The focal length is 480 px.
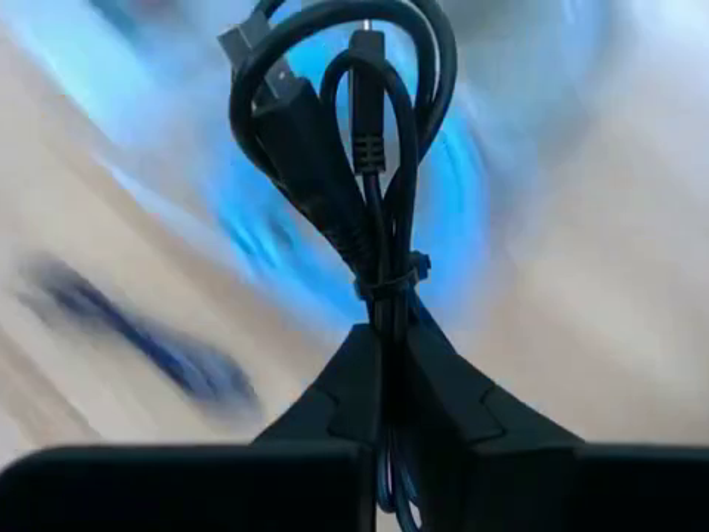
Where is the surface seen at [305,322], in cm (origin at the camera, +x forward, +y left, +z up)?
(28.1, 2.9, -3.3)

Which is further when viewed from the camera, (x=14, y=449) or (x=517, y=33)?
(x=517, y=33)

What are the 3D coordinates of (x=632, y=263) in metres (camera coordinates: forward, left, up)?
(0.304, -0.175, 0.001)

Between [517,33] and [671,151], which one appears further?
[517,33]

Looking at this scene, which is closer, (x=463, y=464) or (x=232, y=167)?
(x=463, y=464)

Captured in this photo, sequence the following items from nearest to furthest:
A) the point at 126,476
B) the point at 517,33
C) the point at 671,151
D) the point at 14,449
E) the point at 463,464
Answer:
the point at 126,476, the point at 463,464, the point at 14,449, the point at 671,151, the point at 517,33

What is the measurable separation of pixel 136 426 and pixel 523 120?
1.030ft

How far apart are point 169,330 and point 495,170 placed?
0.230m

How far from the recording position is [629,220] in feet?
1.032

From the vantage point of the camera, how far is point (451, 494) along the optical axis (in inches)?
2.71

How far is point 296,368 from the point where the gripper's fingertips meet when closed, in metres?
0.171

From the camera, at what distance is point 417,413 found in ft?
0.279

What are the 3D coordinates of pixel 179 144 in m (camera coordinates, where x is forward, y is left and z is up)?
(0.318, 0.117, 0.081)

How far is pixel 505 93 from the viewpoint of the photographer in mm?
346

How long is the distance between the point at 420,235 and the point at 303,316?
0.293 feet

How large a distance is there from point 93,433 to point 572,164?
1.106 ft

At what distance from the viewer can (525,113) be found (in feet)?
1.120

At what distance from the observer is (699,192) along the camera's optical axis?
325 millimetres

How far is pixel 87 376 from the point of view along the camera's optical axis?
0.264 m

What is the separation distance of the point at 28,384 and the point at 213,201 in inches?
5.77

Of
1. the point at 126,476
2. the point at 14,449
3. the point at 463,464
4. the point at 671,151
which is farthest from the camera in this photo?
the point at 671,151

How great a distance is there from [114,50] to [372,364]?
1.171ft

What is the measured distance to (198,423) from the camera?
258 millimetres

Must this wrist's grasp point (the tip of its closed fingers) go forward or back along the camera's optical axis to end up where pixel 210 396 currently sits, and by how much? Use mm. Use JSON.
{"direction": "forward", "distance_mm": 153}

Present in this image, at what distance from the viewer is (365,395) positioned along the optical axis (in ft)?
0.234

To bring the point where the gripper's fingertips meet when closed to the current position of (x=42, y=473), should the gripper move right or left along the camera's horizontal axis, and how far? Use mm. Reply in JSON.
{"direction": "left", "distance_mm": 31}

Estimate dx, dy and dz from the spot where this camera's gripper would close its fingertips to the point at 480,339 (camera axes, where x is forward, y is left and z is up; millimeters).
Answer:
(173, -65, -24)
